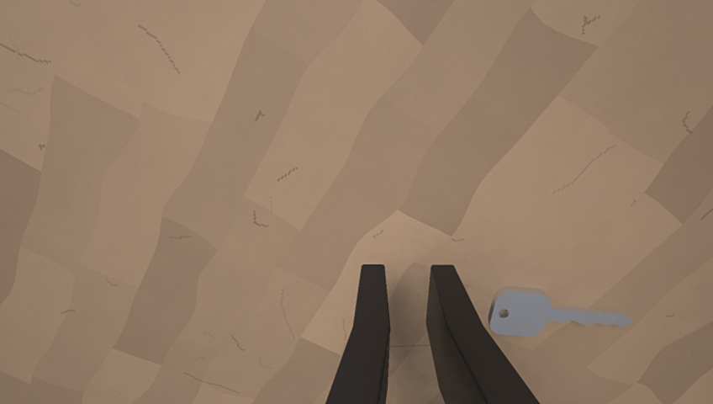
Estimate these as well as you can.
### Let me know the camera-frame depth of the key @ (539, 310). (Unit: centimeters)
15.7 centimeters

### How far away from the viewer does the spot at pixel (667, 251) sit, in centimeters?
14.8 centimeters

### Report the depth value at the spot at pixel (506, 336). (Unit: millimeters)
167 millimeters

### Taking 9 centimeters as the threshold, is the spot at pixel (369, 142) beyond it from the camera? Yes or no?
yes

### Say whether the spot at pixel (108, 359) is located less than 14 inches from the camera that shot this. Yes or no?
yes

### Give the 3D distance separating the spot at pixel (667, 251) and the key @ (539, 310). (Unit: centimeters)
4.6 centimeters

